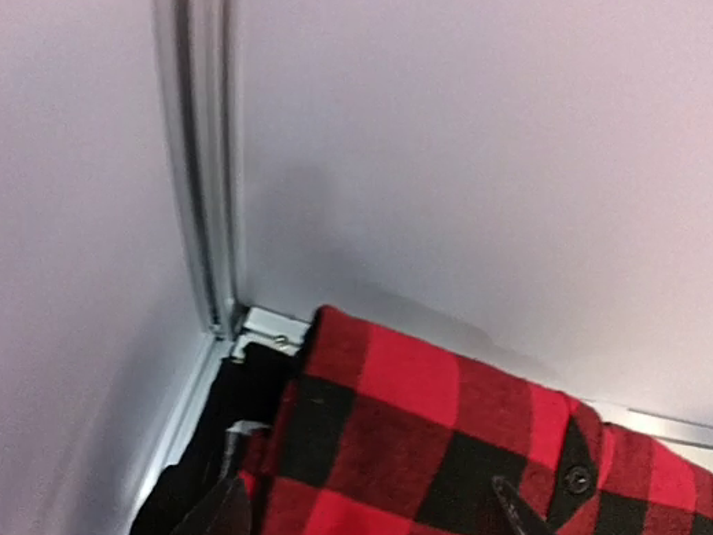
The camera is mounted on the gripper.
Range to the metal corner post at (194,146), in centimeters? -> 24.5 cm
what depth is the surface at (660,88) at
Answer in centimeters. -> 17.3 cm
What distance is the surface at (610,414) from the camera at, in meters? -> 0.391 m
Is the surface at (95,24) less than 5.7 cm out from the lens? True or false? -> False
